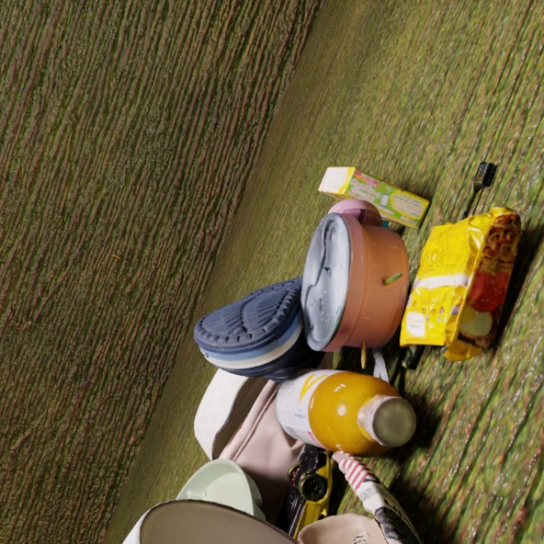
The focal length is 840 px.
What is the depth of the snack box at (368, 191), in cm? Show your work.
Opposite edges: (324, 174), (424, 216)
Actual span across the line of sight ≈ 11.4 cm
Span in pixels = √((424 − 324)² + (216 − 174)²) = 108 px
Depth = focal length × actual span / span in pixels = 840 × 11.4 / 108 = 88.7 cm
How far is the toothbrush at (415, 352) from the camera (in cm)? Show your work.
Opposite edges: (490, 161), (405, 369)
Actual span across the line of sight ≈ 18.7 cm
Span in pixels = √((490 − 405)² + (369 − 161)²) = 225 px
Depth = focal length × actual span / span in pixels = 840 × 18.7 / 225 = 69.8 cm
